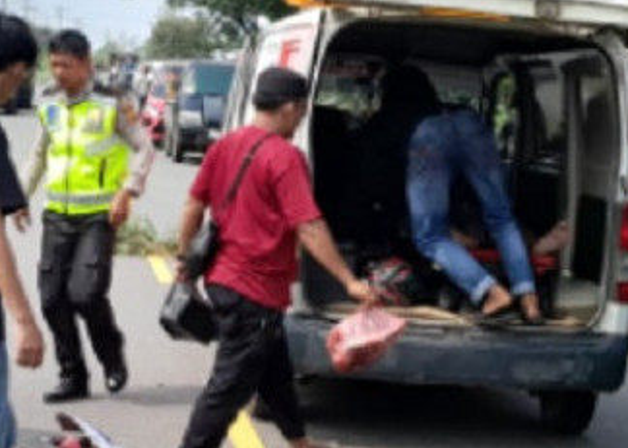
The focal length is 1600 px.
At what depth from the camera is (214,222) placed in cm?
687

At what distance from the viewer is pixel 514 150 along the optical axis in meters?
9.77

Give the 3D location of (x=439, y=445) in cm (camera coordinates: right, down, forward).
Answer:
(63, 112, 803)

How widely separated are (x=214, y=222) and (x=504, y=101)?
3460 millimetres

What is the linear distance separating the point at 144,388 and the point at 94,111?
1632 millimetres

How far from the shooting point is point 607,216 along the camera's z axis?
8.12 meters

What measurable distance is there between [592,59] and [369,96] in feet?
5.14

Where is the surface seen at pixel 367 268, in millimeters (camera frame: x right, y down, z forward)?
(284, 237, 8510)

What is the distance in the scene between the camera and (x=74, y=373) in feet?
29.1

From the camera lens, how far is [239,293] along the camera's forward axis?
22.2ft

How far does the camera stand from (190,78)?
101ft

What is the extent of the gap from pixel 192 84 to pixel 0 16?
25043mm

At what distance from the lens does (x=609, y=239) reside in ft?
26.0

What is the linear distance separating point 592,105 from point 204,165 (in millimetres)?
2613

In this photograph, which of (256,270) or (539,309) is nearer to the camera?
(256,270)

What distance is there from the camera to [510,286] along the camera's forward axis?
26.4 ft

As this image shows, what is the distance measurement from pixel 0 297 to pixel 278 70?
77.2 inches

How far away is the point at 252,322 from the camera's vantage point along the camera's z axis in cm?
677

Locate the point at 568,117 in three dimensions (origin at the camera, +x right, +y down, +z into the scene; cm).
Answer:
(143, -60, 895)

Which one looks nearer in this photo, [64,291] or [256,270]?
[256,270]
